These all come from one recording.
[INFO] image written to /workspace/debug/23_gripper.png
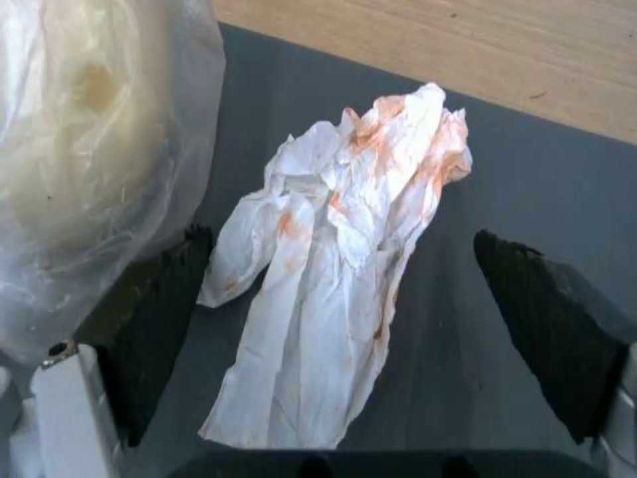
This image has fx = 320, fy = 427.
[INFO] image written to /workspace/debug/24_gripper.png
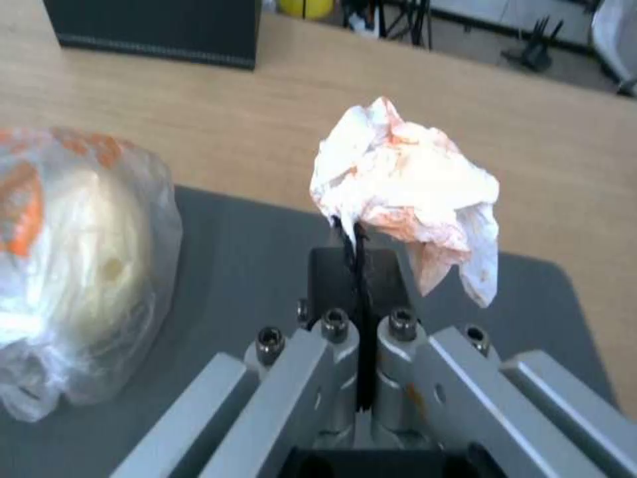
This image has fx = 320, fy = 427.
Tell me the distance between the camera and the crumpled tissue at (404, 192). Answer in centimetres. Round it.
12
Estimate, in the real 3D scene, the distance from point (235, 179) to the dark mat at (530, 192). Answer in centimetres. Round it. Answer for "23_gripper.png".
14
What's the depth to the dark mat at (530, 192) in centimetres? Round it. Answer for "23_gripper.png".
16
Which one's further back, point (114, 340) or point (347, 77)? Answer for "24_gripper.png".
point (347, 77)
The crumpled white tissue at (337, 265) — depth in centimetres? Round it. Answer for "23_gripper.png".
11
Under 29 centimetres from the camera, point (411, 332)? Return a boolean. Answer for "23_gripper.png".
True
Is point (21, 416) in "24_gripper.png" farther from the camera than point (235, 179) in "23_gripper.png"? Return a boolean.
True
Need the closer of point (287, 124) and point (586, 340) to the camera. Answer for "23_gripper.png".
point (586, 340)
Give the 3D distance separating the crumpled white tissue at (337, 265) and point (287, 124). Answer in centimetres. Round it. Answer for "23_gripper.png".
6
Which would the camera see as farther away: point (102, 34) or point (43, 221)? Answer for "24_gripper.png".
point (102, 34)
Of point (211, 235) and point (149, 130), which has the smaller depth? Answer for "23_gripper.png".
point (149, 130)
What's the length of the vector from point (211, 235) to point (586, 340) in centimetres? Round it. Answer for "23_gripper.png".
12
